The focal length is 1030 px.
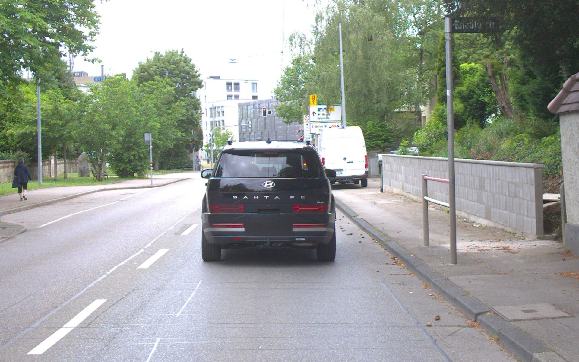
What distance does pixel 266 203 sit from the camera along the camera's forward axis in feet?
44.1

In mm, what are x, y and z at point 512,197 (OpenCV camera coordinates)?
(3849, 336, 17651)

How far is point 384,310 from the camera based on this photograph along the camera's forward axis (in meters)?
9.59

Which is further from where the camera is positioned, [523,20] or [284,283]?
[284,283]

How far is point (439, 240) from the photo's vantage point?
1557 centimetres

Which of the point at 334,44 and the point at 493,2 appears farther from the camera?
the point at 334,44

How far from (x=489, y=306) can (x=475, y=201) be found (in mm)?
11884

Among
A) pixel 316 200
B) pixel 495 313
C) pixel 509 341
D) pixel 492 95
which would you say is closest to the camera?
pixel 509 341

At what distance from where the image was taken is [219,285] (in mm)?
11457

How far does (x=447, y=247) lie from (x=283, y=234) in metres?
2.55

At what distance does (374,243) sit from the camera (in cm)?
1666

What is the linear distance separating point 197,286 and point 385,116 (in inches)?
1932

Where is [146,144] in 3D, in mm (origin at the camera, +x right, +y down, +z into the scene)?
(-9790, -2279, 71786)

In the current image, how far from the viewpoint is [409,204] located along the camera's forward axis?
82.4ft

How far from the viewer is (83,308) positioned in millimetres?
9794

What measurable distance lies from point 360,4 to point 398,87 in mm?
6404

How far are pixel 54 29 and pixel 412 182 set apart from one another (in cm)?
1694

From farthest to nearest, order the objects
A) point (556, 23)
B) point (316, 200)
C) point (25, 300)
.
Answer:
point (316, 200), point (556, 23), point (25, 300)

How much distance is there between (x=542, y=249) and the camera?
13.7 m

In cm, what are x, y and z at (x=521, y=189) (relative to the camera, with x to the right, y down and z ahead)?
(384, 20, 1697)

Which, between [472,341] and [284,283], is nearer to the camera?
[472,341]

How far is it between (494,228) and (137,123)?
56515 millimetres

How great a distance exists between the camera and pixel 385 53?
56.0 metres
